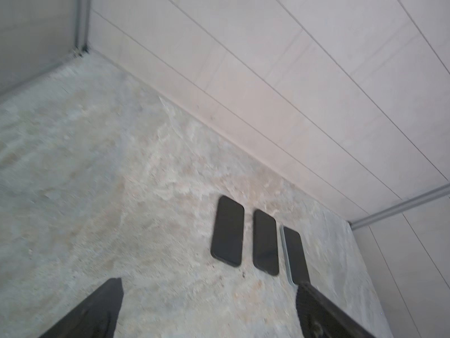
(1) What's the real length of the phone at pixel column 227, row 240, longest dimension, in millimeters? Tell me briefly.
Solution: The real-world length of the phone at pixel column 227, row 240 comes to approximately 145 millimeters.
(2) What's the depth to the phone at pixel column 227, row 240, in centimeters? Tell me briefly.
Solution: The phone at pixel column 227, row 240 is at a depth of 41.0 centimeters.
